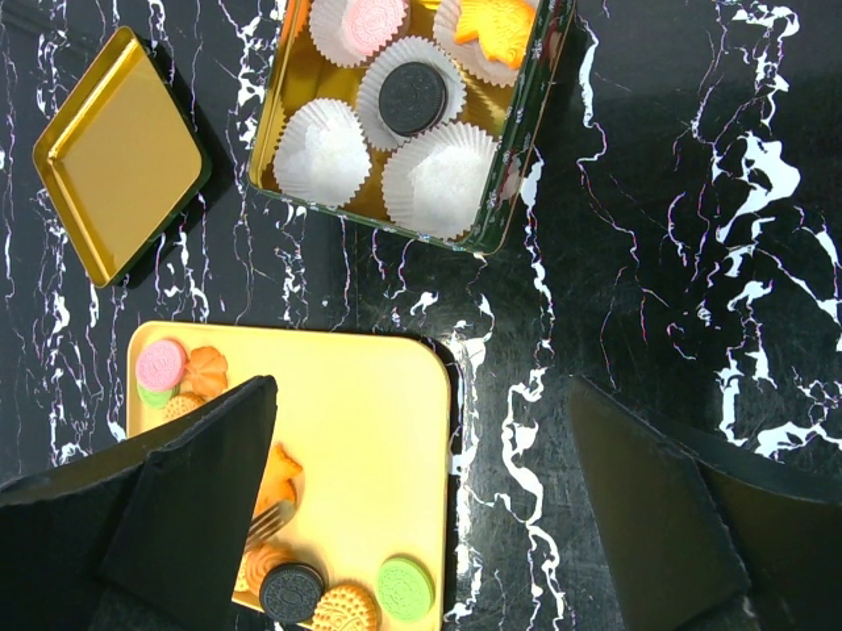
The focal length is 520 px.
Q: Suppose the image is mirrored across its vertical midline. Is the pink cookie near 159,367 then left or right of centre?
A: Right.
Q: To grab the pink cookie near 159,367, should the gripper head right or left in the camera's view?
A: Left.
